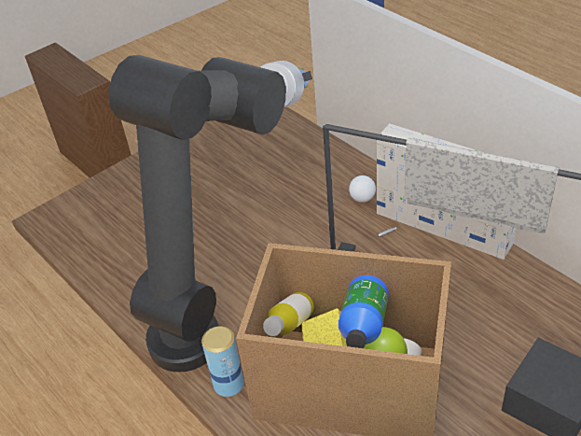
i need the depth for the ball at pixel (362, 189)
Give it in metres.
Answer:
1.63 metres.
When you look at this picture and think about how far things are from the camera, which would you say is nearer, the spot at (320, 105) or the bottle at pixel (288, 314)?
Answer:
The bottle at pixel (288, 314) is closer to the camera.
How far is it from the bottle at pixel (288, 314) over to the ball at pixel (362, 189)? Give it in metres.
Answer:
Roughly 0.47 metres in a straight line.
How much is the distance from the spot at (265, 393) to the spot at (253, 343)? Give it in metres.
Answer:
It's about 0.13 metres.
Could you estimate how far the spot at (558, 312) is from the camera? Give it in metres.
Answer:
That's 1.41 metres.
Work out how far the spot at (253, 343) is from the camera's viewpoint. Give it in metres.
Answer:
Roughly 1.15 metres.
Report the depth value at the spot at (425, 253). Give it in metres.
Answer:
Approximately 1.54 metres.
